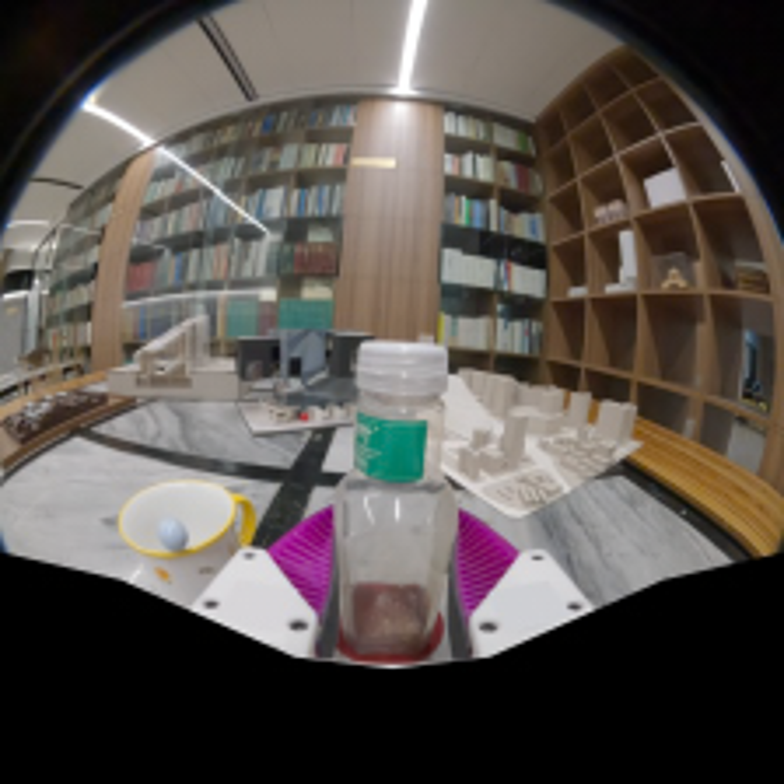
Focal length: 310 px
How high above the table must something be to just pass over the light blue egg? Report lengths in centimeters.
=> approx. 11.8 cm
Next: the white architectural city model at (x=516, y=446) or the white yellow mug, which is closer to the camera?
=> the white yellow mug
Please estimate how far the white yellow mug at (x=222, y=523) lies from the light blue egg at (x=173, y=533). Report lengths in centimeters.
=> approx. 7.4 cm
